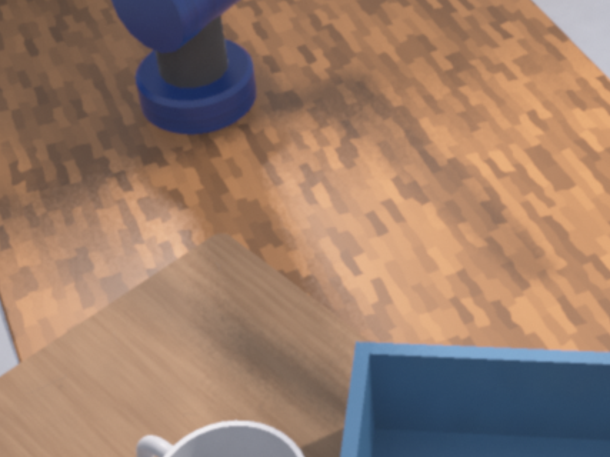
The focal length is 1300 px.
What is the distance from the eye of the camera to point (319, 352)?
2.862 feet

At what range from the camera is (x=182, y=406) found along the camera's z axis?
0.849 m

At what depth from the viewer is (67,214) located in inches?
38.98

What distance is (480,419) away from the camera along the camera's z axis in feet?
2.623

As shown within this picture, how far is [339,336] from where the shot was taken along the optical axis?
88.1 centimetres
